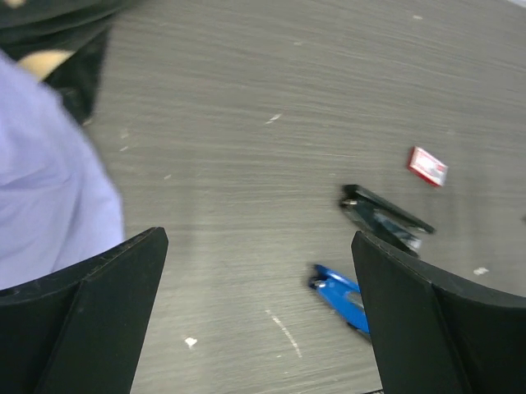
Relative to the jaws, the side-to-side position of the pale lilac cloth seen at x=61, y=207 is 18.9cm left.
